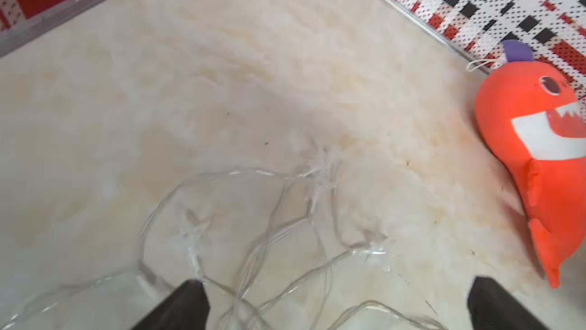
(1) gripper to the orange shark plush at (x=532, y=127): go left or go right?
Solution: right
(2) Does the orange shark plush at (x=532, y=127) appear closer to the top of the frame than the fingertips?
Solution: yes
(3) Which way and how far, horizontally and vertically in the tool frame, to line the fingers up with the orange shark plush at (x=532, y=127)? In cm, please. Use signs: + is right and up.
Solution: (19.7, -5.4)
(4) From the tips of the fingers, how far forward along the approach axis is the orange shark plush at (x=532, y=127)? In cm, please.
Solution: 21.0
